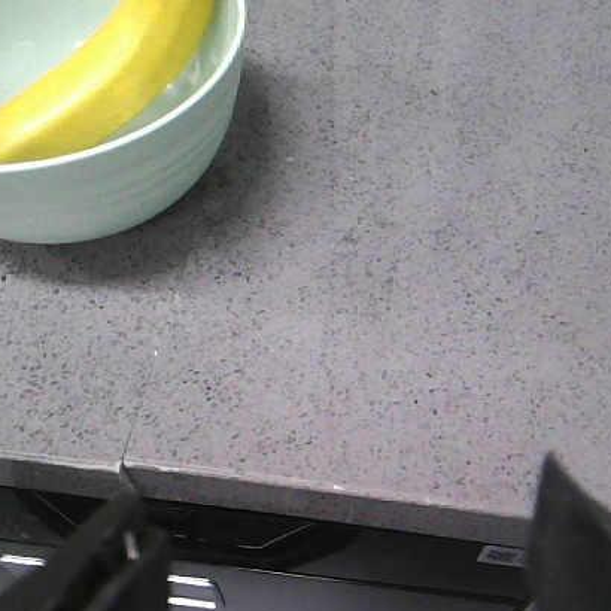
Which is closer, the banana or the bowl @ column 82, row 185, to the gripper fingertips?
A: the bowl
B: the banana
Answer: A
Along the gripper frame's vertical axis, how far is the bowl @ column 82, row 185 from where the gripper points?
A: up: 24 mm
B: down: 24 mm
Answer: A
